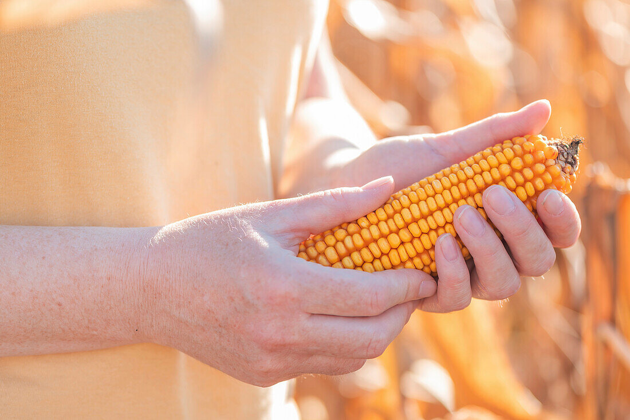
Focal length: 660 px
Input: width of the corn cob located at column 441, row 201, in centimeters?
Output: 4.7 centimeters.
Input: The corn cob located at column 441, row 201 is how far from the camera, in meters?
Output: 0.349 meters.
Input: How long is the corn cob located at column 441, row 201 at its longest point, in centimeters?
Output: 15.8 centimeters.
